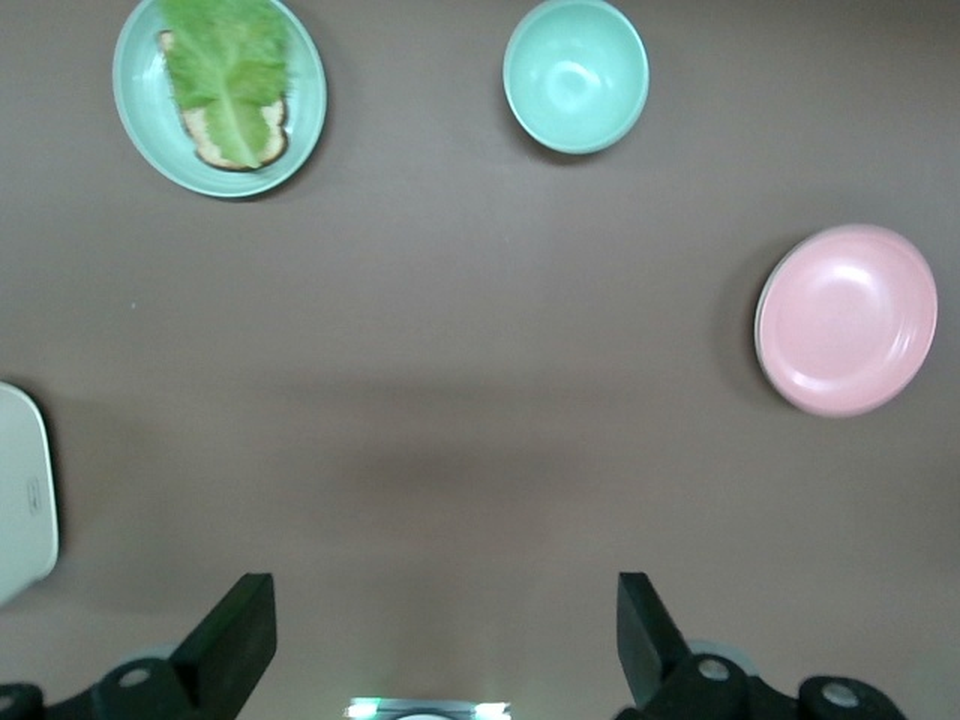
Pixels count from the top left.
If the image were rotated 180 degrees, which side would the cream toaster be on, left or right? right
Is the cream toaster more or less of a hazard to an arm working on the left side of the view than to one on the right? more
